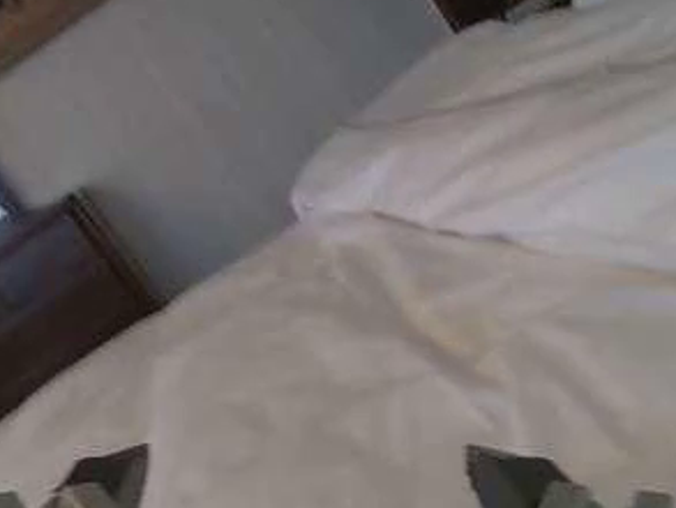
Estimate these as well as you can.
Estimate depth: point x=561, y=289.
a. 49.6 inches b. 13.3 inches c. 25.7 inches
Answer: c. 25.7 inches
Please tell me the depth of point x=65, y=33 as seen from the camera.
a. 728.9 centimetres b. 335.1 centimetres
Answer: b. 335.1 centimetres
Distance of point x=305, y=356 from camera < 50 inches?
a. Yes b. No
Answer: a. Yes
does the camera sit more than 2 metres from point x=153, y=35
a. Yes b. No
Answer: a. Yes
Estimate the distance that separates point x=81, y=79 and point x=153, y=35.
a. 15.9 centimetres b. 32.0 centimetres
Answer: b. 32.0 centimetres
